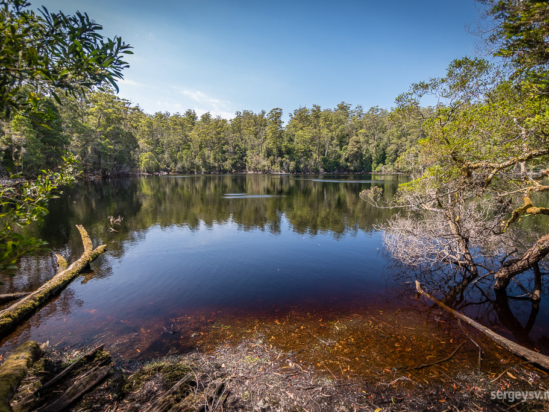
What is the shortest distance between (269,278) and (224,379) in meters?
6.36

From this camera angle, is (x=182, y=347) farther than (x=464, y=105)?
No

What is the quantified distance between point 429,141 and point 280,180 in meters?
56.0

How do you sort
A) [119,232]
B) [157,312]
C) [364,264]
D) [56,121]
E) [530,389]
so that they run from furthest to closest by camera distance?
[119,232], [364,264], [157,312], [530,389], [56,121]

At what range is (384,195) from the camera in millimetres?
35220

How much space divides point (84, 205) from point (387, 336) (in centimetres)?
3116

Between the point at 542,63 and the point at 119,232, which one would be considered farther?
the point at 119,232

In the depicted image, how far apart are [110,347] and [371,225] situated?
19022mm

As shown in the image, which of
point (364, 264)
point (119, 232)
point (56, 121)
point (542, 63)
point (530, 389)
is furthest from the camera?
point (119, 232)

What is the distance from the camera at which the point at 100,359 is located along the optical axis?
5.65 m

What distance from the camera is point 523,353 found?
6.10 meters

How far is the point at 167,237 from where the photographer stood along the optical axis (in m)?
17.7

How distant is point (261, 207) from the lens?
2903 cm

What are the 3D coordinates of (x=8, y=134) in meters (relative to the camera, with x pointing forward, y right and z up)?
(27.20, -29.70, 7.98)

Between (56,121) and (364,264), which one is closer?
(56,121)

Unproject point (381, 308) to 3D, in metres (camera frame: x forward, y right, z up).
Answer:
(8.90, 3.77, -3.62)

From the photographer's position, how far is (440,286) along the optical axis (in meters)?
10.5

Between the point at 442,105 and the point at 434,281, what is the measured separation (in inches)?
284

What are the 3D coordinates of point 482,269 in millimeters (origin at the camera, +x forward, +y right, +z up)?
(11989, 9774, -3013)

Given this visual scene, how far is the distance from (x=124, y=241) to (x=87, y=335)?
1041 centimetres

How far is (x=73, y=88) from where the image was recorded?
128 inches

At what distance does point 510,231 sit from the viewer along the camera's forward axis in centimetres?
1061

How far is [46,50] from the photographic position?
3.16 m
